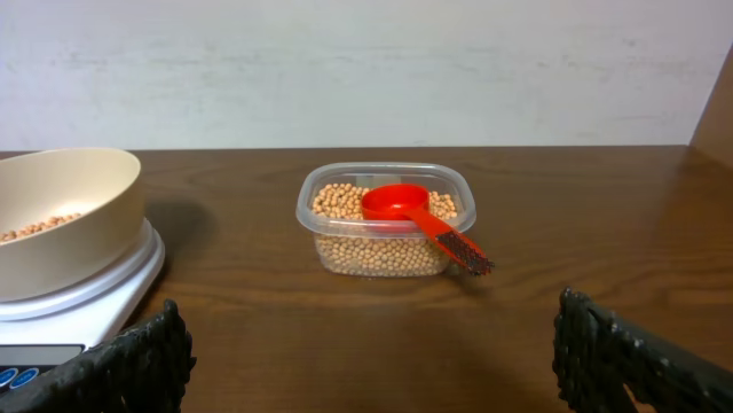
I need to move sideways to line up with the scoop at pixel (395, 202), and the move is 0.03 m to the right.
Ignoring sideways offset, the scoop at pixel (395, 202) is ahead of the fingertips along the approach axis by 0.25 m.
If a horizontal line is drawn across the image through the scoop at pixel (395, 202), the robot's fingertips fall below it.
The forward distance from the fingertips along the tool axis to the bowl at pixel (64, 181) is 0.26 m.
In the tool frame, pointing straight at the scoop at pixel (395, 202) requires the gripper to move down.
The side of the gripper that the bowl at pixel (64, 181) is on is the left.
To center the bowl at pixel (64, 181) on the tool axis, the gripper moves 0.29 m to the left and 0.06 m down.
